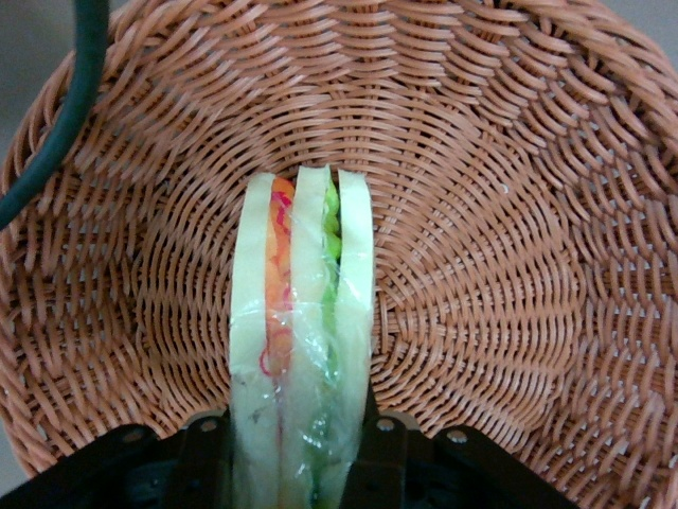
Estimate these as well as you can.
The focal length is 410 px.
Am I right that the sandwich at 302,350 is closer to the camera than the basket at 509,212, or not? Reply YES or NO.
YES
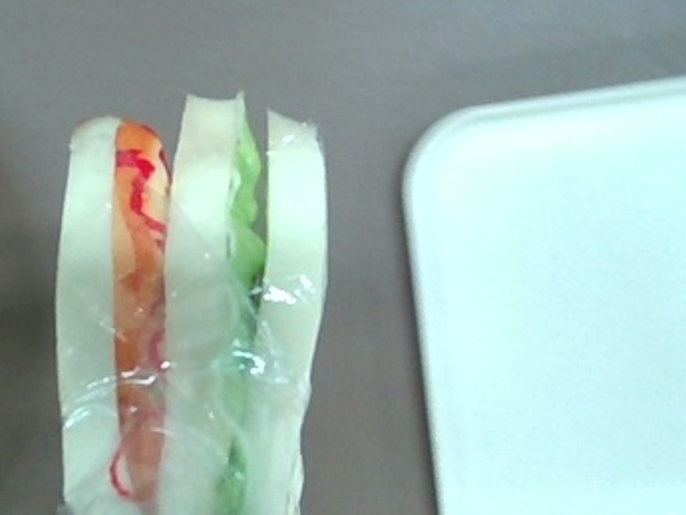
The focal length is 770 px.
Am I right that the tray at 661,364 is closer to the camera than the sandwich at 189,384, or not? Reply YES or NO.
NO
